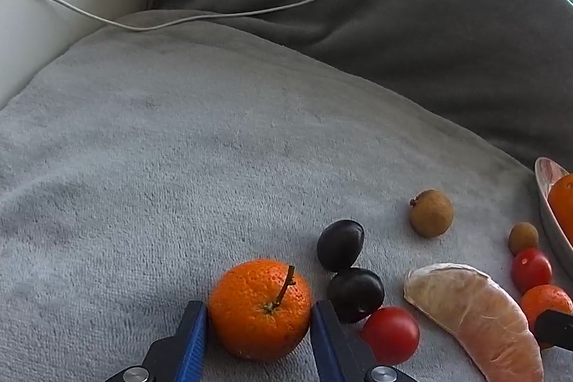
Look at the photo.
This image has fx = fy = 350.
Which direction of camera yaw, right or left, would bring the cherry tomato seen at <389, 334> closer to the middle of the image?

right

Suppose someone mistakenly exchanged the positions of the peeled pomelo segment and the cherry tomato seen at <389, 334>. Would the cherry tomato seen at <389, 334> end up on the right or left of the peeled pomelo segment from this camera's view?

right

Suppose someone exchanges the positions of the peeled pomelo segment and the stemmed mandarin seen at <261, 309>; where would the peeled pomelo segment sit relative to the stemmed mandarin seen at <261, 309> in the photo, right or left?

left

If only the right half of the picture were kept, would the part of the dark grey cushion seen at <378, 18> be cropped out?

no

